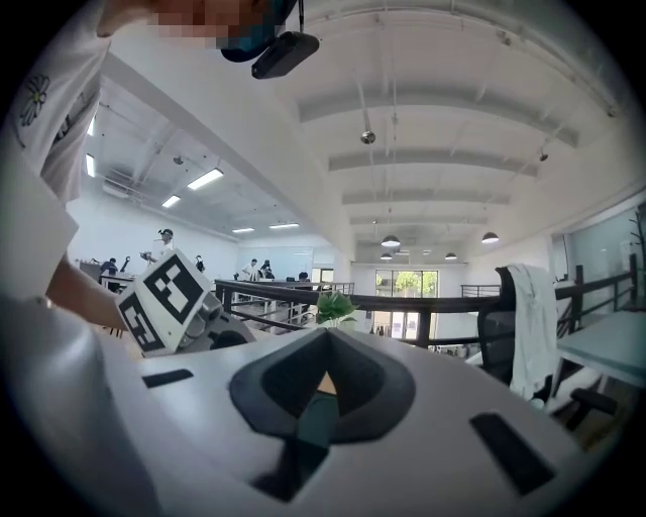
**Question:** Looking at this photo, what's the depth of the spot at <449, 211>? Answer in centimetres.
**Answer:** 409.8 centimetres

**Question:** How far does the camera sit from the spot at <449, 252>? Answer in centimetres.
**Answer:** 511.0 centimetres

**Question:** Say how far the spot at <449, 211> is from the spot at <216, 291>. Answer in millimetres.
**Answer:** 6069 millimetres

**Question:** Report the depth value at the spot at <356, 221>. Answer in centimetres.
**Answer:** 535.9 centimetres

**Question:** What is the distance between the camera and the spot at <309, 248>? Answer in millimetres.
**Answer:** 5329 millimetres

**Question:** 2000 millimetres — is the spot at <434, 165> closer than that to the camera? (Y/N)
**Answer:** N

